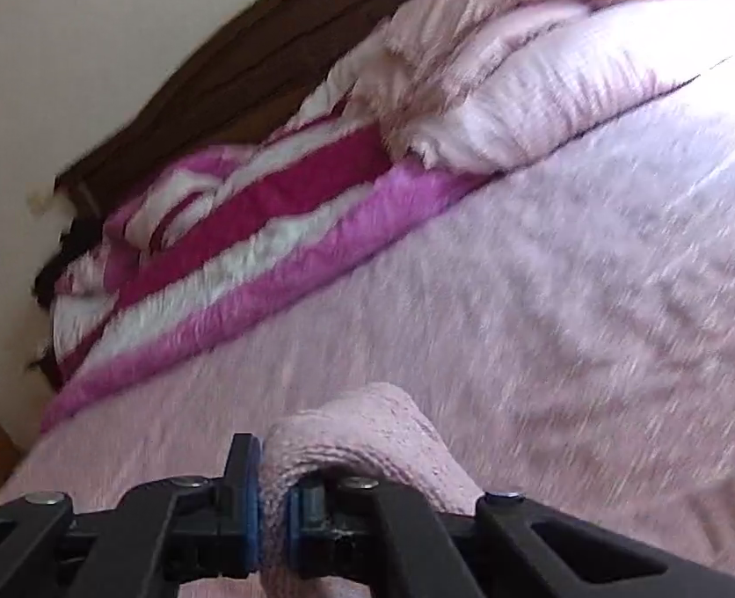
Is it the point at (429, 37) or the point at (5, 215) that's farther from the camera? the point at (5, 215)
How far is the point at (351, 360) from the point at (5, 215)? 1.97 m
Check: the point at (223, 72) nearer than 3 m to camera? yes
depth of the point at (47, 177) 2.11 m
